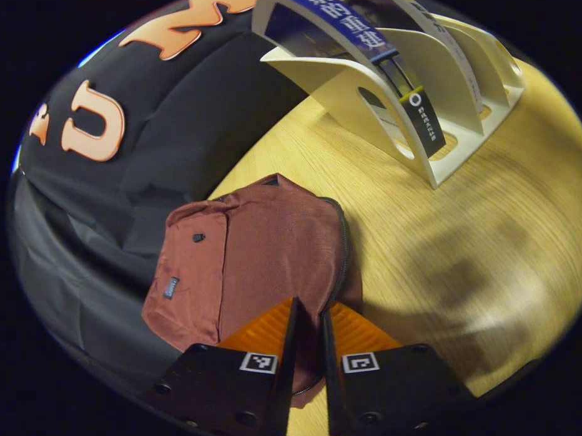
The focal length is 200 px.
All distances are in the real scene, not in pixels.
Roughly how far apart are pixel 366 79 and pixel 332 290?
0.526 feet

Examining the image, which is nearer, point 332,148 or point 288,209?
point 288,209

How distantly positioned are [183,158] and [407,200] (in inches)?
23.32

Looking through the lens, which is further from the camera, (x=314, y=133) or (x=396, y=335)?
(x=314, y=133)

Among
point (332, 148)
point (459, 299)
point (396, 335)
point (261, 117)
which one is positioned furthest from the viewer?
point (261, 117)

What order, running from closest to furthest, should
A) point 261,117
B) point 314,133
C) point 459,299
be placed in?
1. point 459,299
2. point 314,133
3. point 261,117

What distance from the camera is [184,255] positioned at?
31.3 centimetres

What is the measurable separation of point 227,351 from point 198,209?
30.2 centimetres

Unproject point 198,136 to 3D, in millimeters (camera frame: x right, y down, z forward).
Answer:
(-268, -262, 483)

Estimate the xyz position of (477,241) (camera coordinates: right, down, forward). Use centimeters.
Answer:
(13.9, 2.0, 10.0)

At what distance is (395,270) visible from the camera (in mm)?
142

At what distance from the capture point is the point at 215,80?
365mm

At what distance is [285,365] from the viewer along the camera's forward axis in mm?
62

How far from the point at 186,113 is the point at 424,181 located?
0.556m

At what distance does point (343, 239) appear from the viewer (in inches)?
5.98

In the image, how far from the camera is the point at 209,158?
56.3cm

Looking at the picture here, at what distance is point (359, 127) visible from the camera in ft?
0.681

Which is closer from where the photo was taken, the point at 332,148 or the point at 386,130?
the point at 386,130

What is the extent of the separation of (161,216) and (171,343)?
0.568 m

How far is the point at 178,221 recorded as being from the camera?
1.193ft

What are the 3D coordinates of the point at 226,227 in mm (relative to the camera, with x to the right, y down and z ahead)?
(-88, 15, 265)

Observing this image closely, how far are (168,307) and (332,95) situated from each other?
16.84 inches

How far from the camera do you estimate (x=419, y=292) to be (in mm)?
118
